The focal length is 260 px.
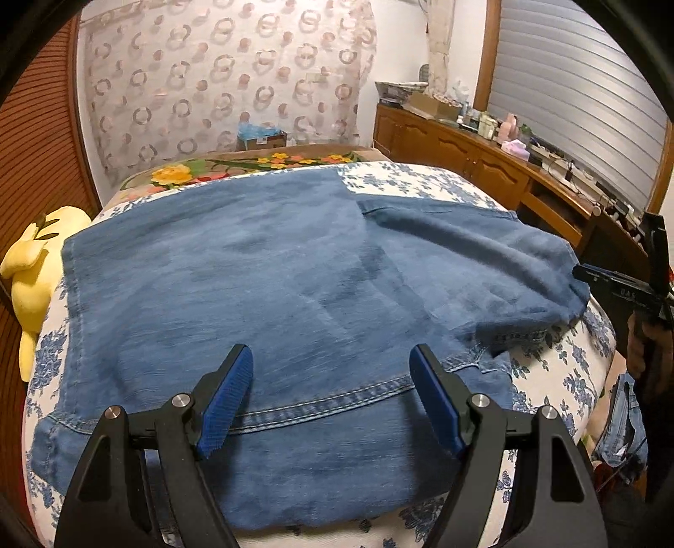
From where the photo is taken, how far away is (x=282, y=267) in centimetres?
17.1

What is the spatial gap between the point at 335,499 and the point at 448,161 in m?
1.686

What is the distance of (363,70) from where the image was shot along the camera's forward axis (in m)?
1.532

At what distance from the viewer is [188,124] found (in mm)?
1397

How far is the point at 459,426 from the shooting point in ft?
0.205

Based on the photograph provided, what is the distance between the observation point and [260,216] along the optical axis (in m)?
0.194

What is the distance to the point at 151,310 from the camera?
13.6 centimetres

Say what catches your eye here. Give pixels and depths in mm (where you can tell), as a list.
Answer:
- slatted wooden door (33, 139)
- blue-flowered white bedcover (426, 181): 400 mm
- yellow plush toy (30, 269)

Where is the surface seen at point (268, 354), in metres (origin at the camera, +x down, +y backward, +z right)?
(0.037, -0.129, -0.031)

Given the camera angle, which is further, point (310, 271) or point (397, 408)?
point (310, 271)

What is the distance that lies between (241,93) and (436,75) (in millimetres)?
1460

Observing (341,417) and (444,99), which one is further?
(444,99)

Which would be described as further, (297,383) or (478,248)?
(478,248)

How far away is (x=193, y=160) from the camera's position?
1.105 m

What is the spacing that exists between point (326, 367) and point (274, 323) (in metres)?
0.038

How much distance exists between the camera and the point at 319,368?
128 mm

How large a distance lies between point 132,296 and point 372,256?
0.587ft

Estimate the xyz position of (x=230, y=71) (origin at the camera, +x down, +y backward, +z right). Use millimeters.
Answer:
(-1450, -1246, -674)
